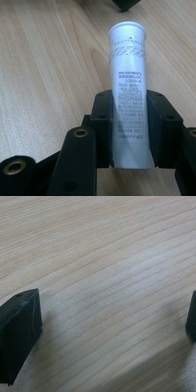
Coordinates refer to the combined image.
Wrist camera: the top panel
Q: How far away from the viewer does the white printed tube located at (130, 93) sit?
A: 95mm
Q: Is the white printed tube located at (130, 93)'s width bigger than 38mm? Return a boolean.
A: false
